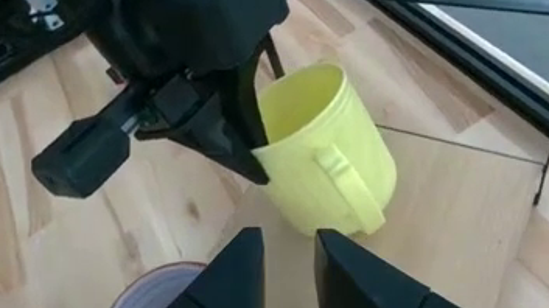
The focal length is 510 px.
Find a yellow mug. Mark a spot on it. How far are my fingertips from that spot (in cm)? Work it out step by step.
Where the fingertips would meet: at (301, 249), depth ≈ 10.9 cm
Yellow mug: at (325, 157), depth ≈ 28.4 cm
Forward = object depth - fingertip depth = 28.4 - 10.9 = 17.5 cm
Right of the fingertips ≈ 3.1 cm
Down from the fingertips ≈ -2.1 cm
Total distance = sqrt(forward^2 + right^2 + down^2) = sqrt(17.5^2 + 3.1^2 + (-2.1)^2) = 17.9 cm
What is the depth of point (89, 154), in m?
0.22
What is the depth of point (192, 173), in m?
0.50
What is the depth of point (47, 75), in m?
0.67
